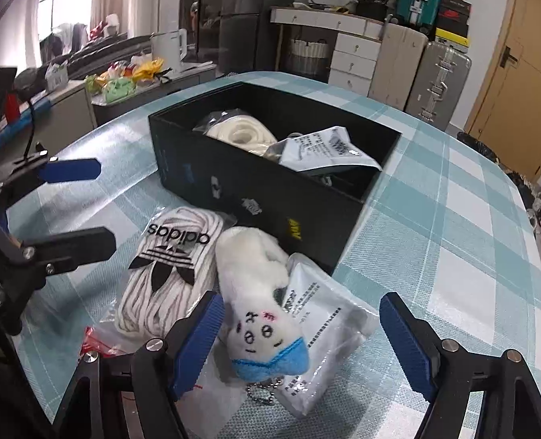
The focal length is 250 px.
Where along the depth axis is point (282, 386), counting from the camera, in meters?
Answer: ~0.106 m
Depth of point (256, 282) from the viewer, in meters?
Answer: ~0.120 m
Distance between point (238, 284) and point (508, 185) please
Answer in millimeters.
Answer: ~513 mm
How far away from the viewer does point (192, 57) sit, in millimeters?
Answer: ~2587 mm
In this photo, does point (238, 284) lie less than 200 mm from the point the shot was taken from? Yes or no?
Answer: yes
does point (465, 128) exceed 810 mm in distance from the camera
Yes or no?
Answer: yes
